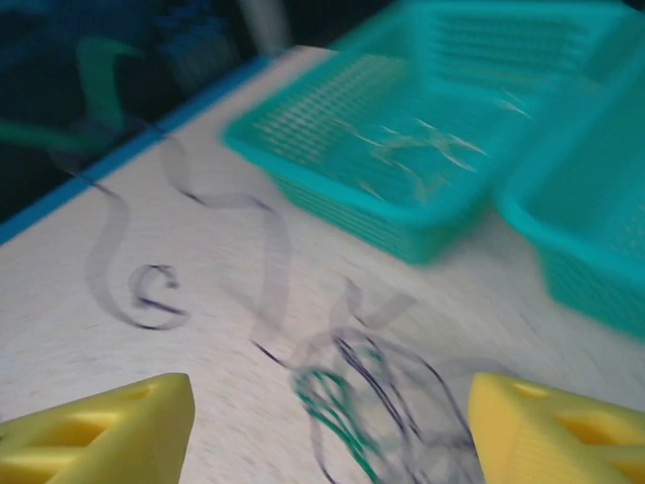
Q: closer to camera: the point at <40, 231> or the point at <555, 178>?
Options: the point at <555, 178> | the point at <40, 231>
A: the point at <555, 178>
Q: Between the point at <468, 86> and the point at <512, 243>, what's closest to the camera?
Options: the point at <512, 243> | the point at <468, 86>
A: the point at <512, 243>
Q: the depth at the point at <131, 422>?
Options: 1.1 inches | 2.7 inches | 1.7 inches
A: 2.7 inches
